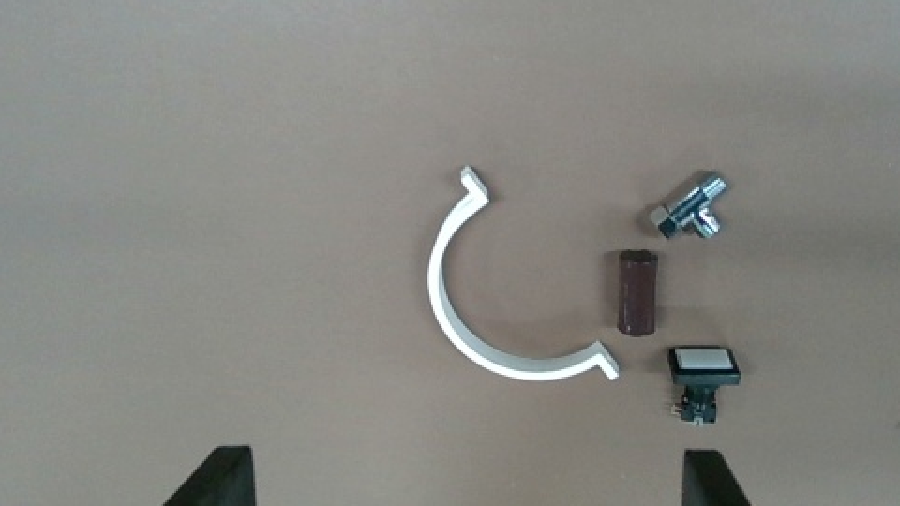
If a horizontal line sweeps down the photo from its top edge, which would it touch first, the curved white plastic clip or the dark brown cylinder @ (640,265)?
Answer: the dark brown cylinder
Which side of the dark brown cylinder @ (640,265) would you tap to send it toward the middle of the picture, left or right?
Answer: right
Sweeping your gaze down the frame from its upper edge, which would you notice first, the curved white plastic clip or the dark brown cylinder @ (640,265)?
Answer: the dark brown cylinder
